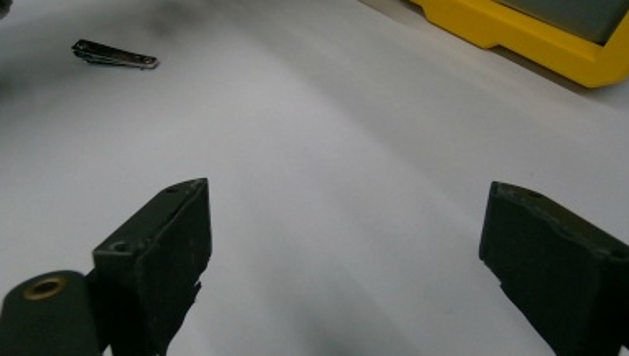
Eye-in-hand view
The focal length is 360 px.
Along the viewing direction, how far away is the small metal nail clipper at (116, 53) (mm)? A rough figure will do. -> ~241 mm
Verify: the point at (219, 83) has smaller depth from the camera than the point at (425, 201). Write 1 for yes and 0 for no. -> 0
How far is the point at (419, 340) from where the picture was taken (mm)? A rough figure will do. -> ~134 mm
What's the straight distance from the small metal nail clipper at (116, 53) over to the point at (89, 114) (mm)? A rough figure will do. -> ~52 mm
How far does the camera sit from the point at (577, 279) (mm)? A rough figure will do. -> ~71 mm
